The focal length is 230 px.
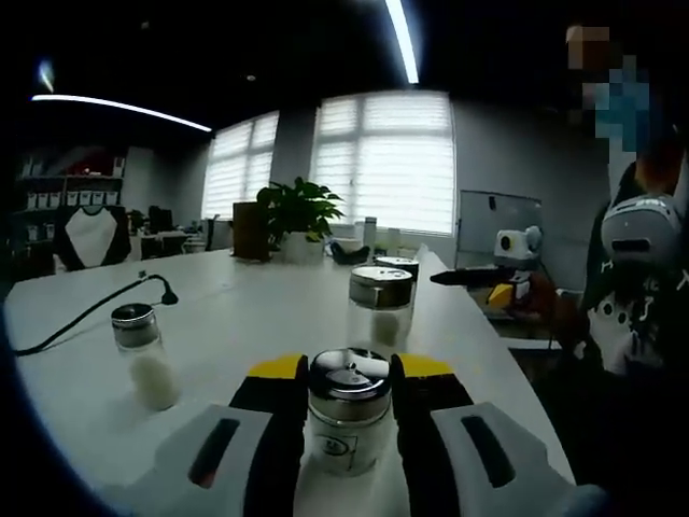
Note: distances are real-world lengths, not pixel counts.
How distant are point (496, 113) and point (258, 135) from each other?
3.44m

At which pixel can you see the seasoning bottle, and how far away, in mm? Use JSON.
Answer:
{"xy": [349, 415], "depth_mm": 88}

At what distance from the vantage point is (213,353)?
0.749ft

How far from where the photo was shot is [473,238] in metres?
1.93

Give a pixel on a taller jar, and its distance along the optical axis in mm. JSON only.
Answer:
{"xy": [378, 307], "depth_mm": 176}

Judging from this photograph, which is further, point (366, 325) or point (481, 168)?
point (481, 168)

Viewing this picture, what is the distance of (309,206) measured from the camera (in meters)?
0.93

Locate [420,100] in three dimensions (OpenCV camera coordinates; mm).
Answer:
(840, -1900, 2215)

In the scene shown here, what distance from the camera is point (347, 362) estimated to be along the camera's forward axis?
0.11 m

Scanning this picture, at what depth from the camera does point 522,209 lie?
1728 millimetres

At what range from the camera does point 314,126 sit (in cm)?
268.6

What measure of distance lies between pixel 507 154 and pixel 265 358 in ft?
9.05

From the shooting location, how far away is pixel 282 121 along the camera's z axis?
284.8 centimetres

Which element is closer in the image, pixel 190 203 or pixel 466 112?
pixel 466 112

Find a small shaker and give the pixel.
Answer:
(141, 355)

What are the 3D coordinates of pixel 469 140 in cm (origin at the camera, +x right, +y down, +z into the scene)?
(131.2, -128.2, 203.8)

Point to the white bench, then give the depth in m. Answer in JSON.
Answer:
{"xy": [237, 312], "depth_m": 0.369}

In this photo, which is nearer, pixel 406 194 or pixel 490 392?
pixel 490 392

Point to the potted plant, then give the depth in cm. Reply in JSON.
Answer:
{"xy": [293, 215], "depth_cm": 92.1}

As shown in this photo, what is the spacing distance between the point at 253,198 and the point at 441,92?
10.028 ft

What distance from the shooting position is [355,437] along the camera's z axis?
0.09 m

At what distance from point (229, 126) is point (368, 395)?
14.860 ft

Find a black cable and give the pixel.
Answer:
(86, 312)
